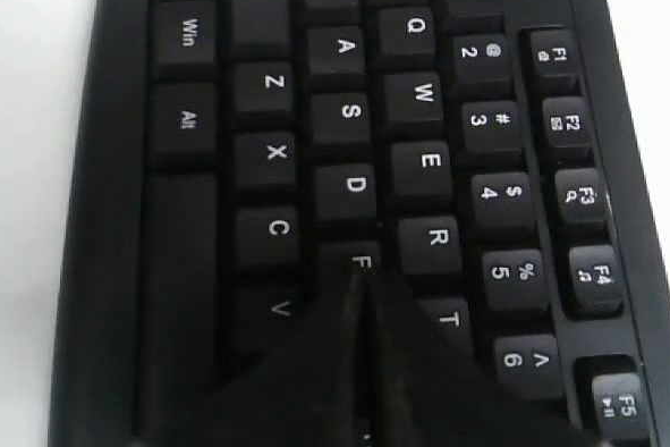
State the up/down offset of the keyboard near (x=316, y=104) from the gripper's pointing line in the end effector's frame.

I'd say 0.042 meters up.

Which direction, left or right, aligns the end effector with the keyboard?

That's left.

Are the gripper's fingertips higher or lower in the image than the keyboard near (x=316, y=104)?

In the image, the gripper's fingertips appear lower than the keyboard near (x=316, y=104).

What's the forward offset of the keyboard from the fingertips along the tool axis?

0.038 meters along the approach axis.

